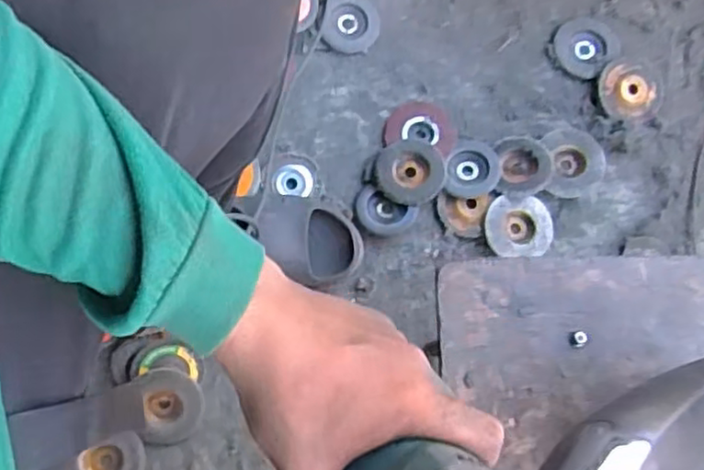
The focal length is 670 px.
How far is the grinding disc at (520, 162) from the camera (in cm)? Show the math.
Edges: (524, 137), (524, 195)
Physical size: about 7.9 cm
Size in the image = 195 - 137 = 58 px
Depth = focal length * physical size / size in the image = 670 * 7.9 / 58 = 91.3 cm
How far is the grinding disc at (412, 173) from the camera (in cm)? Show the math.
Edges: (370, 173), (444, 173)
Physical size: about 10.1 cm
Size in the image = 444 - 370 = 74 px
Depth = focal length * physical size / size in the image = 670 * 10.1 / 74 = 91.4 cm
